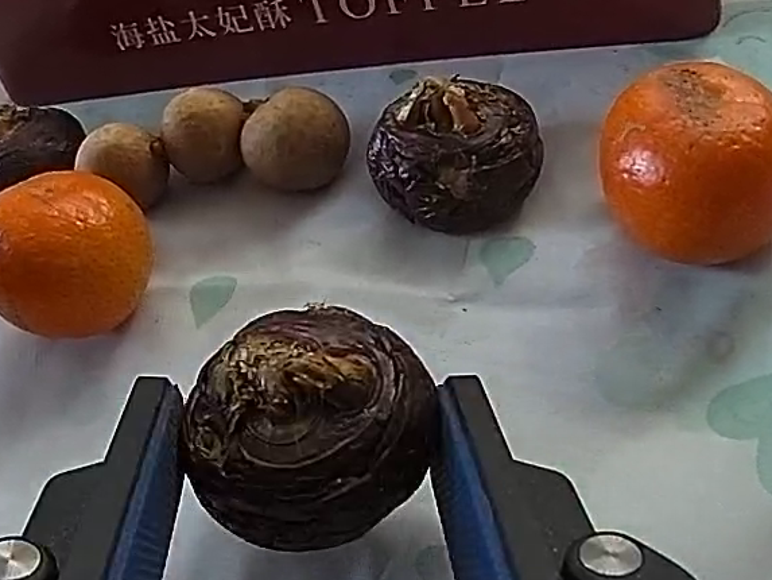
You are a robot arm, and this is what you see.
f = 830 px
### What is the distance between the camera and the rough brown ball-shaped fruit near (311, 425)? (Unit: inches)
Depth: 4.2 in.

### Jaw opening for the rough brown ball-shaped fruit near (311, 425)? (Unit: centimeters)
My estimate is 3.7 cm.

